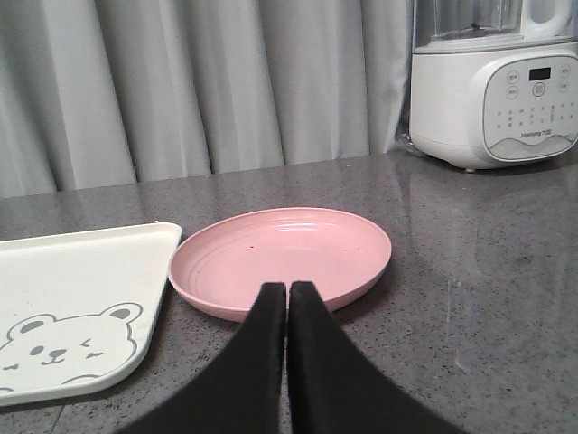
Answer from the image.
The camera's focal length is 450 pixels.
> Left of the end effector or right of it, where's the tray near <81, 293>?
left
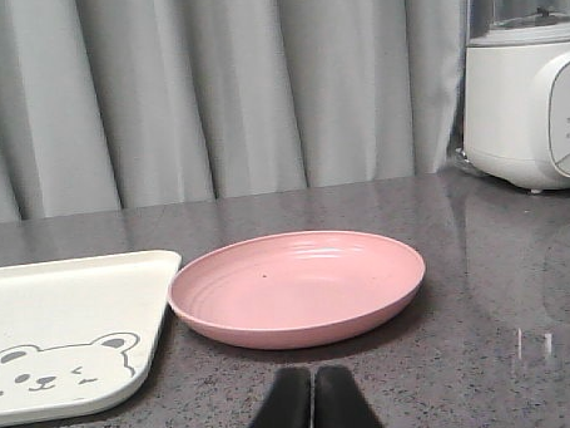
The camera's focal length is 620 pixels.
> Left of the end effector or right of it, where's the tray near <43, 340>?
left
